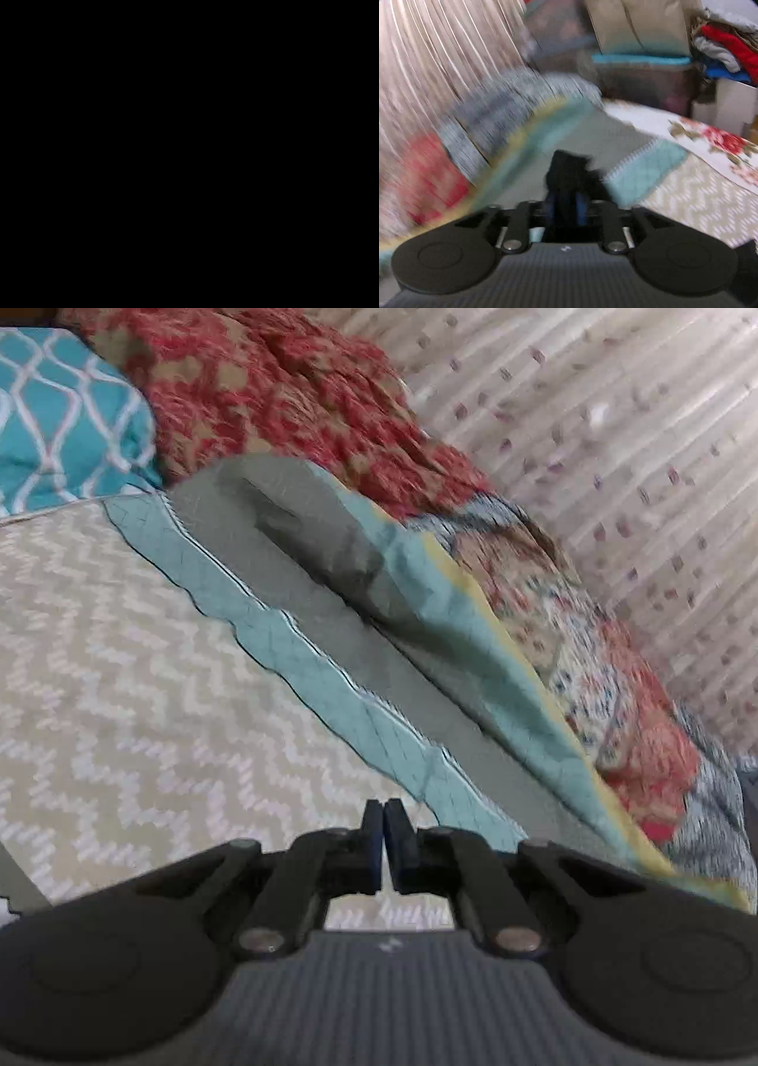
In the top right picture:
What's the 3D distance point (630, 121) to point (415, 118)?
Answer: 120.8 centimeters.
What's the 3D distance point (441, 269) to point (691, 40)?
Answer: 54.0 centimeters.
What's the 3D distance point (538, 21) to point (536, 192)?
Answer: 93.7 centimeters.
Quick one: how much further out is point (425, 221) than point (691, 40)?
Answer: 9.8 centimeters.
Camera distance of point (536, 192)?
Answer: 40.2 centimeters.
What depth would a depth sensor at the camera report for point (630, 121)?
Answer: 46.8 centimeters.
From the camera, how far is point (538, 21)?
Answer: 80.4 centimeters.
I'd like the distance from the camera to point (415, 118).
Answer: 82.4 centimeters.
